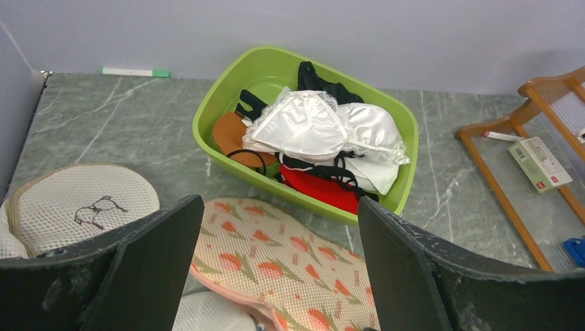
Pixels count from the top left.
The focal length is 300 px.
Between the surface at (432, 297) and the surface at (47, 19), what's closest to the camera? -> the surface at (432, 297)
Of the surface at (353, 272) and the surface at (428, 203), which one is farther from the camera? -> the surface at (428, 203)
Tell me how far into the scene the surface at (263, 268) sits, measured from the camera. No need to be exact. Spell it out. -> thirty-six centimetres
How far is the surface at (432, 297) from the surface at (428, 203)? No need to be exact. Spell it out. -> fifty-four centimetres
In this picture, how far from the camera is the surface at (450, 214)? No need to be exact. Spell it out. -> fifty-six centimetres
